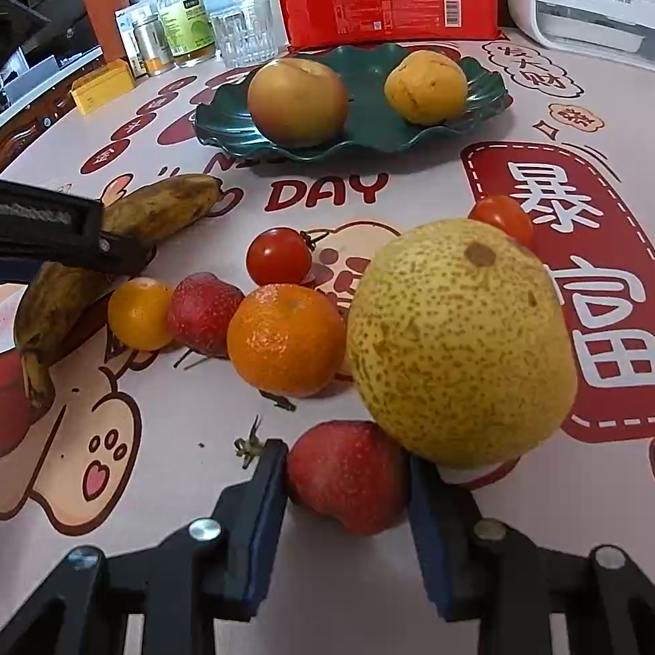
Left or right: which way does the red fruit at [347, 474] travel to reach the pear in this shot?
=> right
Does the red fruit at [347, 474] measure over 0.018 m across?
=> yes
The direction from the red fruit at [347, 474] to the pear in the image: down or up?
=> up
